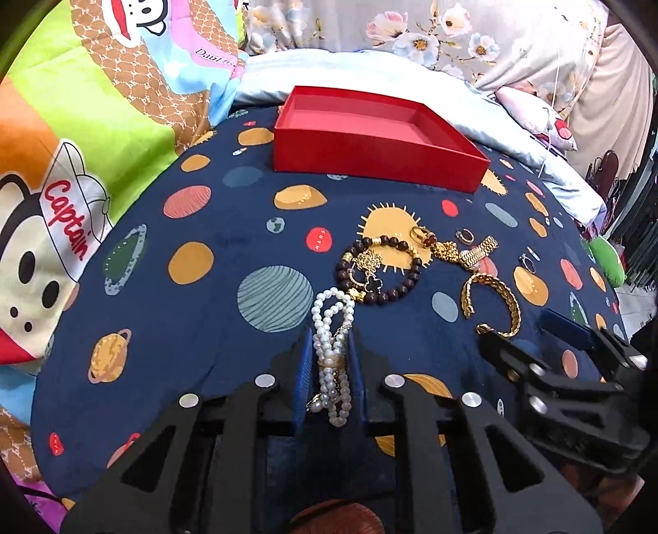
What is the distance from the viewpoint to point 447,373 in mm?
134

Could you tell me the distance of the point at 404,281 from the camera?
0.173m

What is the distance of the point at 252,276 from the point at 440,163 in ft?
0.719

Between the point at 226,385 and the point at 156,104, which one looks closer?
the point at 226,385

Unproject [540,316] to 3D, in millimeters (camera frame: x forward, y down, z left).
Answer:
(167, 45, -191)

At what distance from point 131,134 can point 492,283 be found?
0.387 m

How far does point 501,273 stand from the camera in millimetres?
194

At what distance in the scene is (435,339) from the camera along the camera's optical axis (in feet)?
0.488

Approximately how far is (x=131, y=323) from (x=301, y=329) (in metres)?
0.115

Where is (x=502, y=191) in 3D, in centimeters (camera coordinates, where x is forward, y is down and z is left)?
(29.6, -11.1, -25.4)

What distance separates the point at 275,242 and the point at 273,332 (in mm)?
70

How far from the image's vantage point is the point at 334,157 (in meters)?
0.231

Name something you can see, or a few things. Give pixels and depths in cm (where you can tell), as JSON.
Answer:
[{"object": "dark bead bracelet", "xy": [380, 267]}, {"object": "gold watch", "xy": [472, 253], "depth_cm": 19.6}, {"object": "navy planet-print bedspread", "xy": [205, 328], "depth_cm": 13.4}, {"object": "looped pearl necklace", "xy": [332, 328]}]

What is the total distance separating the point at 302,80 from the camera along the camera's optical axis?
1.397 ft

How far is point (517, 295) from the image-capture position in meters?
0.180

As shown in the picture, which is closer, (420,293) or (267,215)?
(420,293)

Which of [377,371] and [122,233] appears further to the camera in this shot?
[122,233]

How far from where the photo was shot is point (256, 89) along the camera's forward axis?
0.371 meters
